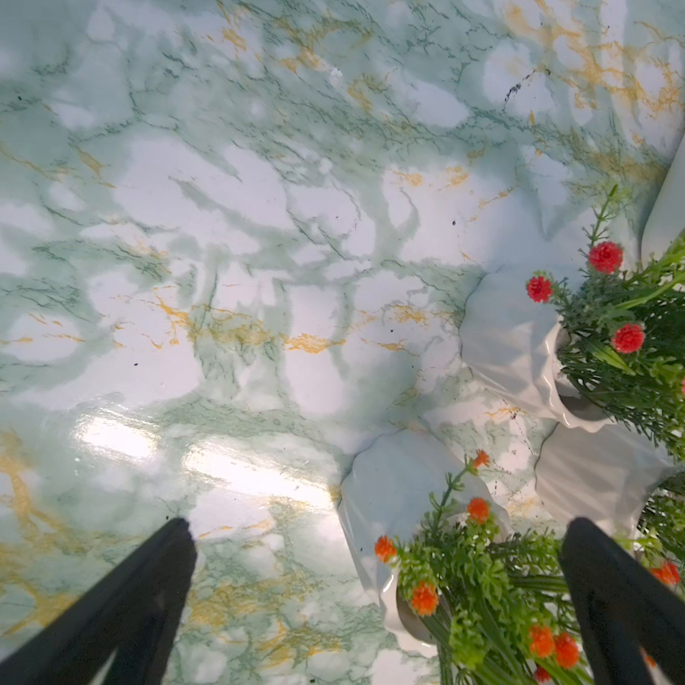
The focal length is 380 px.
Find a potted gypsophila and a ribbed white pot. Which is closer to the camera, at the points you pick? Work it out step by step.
Potted gypsophila: pixel (484, 591), depth ≈ 13.4 cm
Ribbed white pot: pixel (510, 329), depth ≈ 22.3 cm
Compare the depths: 13.4 < 22.3
Closer to the camera: potted gypsophila
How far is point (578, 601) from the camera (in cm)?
8.9
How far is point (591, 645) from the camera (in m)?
0.084
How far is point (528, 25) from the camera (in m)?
0.260
